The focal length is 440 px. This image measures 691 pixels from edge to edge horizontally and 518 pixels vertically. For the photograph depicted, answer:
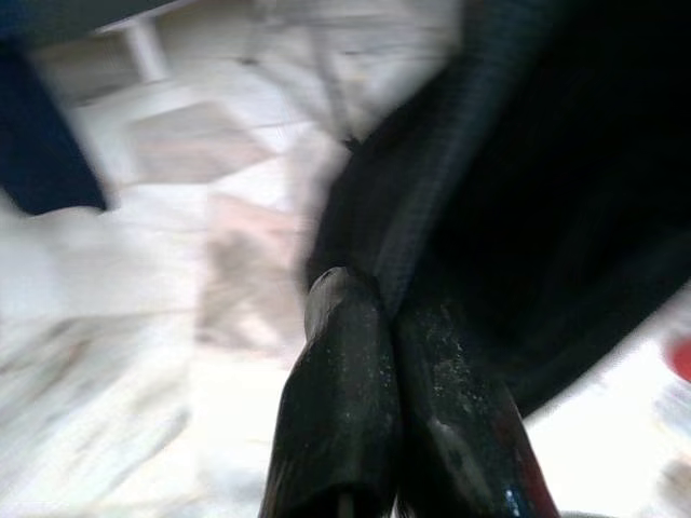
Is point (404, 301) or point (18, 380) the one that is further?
point (18, 380)

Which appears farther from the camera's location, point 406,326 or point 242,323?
point 242,323

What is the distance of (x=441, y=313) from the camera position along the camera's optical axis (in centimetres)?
6.9

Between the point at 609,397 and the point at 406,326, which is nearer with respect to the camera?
the point at 406,326

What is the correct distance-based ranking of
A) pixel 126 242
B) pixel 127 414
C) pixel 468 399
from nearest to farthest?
pixel 468 399 → pixel 127 414 → pixel 126 242

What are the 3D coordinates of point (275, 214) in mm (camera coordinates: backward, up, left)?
(-927, 91, 162)

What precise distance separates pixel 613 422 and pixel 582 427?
0.064m

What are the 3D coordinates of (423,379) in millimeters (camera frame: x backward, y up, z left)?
(-58, -17, -10)

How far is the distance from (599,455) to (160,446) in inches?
29.42

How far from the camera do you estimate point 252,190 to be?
0.952m

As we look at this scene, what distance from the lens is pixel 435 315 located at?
68 mm

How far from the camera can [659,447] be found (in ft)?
2.547

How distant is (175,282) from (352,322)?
83.8 cm

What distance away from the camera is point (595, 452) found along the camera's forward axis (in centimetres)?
75.8

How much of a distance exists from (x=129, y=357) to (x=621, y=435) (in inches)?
35.19

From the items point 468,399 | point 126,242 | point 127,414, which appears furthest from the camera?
point 126,242

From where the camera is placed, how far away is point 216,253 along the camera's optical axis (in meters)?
0.867

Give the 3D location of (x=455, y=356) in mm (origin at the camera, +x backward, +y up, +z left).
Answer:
(-61, -14, -15)

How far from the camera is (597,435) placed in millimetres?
773

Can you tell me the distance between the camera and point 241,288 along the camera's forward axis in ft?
2.748

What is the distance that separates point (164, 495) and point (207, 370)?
0.199 m

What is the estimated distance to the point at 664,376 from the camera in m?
0.845

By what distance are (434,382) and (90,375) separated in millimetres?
854
